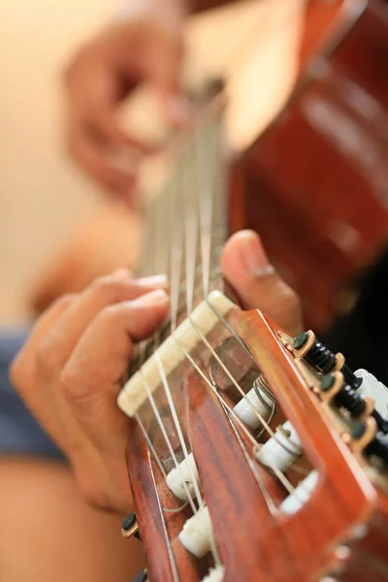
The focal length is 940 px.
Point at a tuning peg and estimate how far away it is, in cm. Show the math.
Position in the image: (323, 357)
Edges: (294, 338), (361, 383)
Size in pixels = sqrt((361 - 294)^2 + (383 - 338)^2) = 81 px
Actual size: about 3.0 cm
Distance = focal length * actual size / size in pixels = 940 * 3.0 / 81 = 34.8 cm
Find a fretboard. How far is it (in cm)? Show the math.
Position in the image: (189, 223)
Edges: (133, 371), (214, 99)
Size in pixels = sqrt((214 - 133)^2 + (371 - 99)^2) = 284 px
Actual size: about 17.1 cm
Distance = focal length * actual size / size in pixels = 940 * 17.1 / 284 = 56.6 cm
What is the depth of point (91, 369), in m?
0.414
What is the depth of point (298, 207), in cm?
62.8
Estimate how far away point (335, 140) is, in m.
0.609
